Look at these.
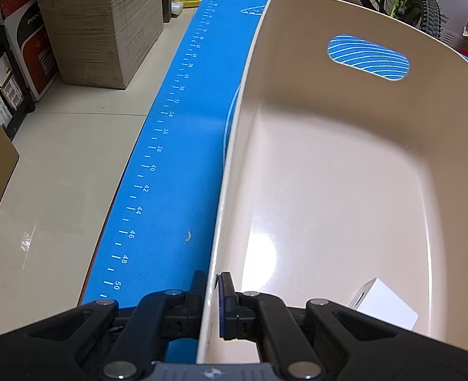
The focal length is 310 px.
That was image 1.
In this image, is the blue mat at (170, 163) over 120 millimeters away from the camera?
yes
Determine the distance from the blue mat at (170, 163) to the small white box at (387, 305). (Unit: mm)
202 millimeters
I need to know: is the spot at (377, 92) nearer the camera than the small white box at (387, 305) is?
no
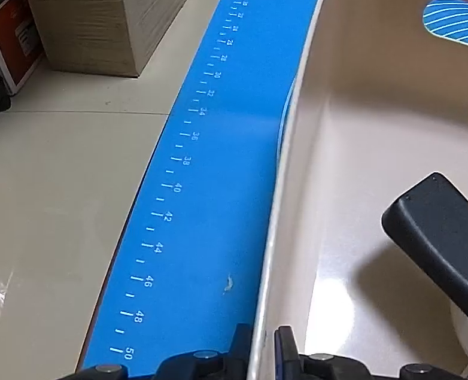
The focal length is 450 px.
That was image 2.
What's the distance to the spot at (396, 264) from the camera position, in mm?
230 millimeters
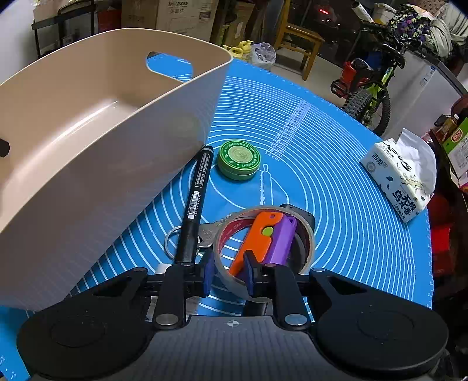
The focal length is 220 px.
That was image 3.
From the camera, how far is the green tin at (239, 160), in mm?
241 millimeters
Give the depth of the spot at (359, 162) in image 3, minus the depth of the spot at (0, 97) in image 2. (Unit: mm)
-604 millimeters
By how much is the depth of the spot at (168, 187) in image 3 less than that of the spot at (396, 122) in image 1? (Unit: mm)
65 millimeters
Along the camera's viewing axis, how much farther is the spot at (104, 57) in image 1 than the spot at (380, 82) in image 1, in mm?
570 millimeters
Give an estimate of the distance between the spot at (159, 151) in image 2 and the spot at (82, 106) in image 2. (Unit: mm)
756 millimeters
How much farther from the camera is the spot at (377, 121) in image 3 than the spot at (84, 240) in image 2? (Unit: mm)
349 millimeters
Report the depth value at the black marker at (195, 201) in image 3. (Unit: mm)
204 millimeters
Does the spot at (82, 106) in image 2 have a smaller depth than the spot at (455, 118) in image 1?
no
